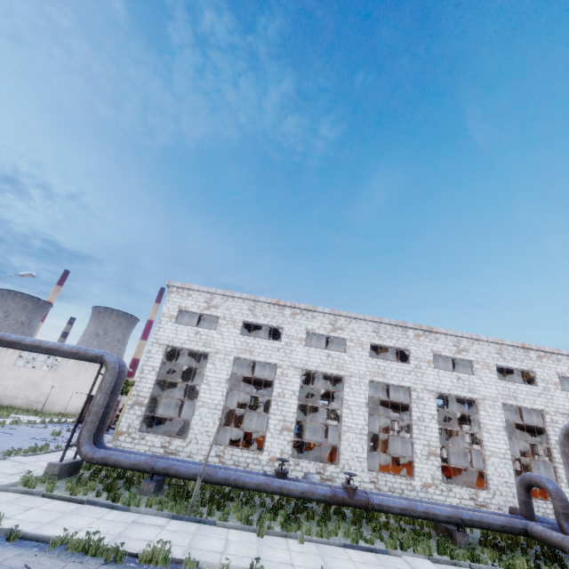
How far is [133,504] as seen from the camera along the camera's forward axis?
10055mm

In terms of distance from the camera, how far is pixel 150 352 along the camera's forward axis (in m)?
18.4

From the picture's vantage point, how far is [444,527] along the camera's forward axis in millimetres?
12797

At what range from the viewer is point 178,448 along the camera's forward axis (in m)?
16.2

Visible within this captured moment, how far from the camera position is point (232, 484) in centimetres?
1211

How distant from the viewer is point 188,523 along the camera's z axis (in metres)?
9.66

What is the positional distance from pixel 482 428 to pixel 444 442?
140ft

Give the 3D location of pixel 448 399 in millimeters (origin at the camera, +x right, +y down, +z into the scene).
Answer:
(21099, 14809, 36594)

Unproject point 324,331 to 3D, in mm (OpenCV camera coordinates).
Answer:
(2842, 3279, 19984)

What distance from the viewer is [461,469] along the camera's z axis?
20.1m

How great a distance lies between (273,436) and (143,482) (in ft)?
23.9

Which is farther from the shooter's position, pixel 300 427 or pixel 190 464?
pixel 300 427

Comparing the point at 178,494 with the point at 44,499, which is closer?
the point at 44,499

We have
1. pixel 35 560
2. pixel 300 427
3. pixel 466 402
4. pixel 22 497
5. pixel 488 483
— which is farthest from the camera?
pixel 466 402

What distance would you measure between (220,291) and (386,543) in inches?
621

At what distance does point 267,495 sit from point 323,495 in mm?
3963

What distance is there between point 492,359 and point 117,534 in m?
23.0

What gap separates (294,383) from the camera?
18312mm

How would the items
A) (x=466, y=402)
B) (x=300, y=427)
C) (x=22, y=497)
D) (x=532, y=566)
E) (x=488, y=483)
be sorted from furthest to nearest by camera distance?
1. (x=466, y=402)
2. (x=300, y=427)
3. (x=488, y=483)
4. (x=532, y=566)
5. (x=22, y=497)

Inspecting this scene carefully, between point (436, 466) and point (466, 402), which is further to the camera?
point (466, 402)

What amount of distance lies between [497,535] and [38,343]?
2513 centimetres

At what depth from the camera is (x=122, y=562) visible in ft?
21.9

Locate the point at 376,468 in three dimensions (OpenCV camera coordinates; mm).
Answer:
(6201, 12432, 19172)
